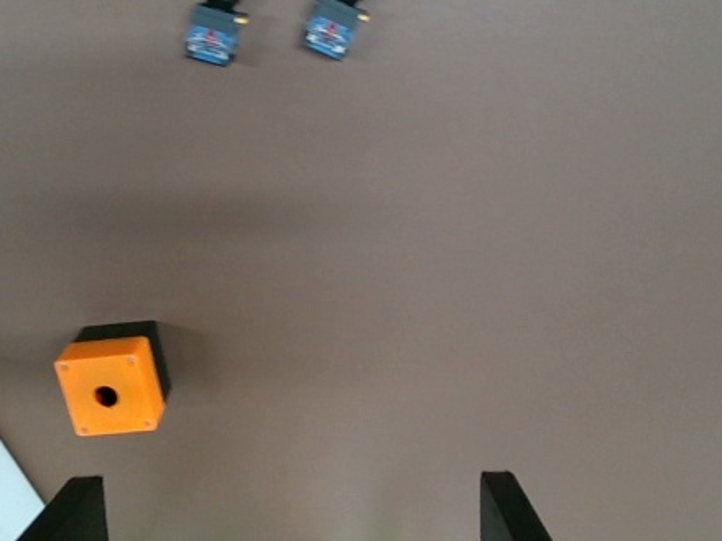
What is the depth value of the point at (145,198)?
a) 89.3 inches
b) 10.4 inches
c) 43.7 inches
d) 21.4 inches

d)

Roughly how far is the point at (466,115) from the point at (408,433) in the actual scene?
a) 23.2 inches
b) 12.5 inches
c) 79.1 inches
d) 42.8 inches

b)

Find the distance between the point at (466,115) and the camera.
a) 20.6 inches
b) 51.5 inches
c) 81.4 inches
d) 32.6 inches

a)

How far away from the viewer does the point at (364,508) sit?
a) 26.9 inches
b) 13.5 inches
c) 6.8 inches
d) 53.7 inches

a)

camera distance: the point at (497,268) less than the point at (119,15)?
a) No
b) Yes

a)

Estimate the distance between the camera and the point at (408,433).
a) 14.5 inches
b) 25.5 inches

b)

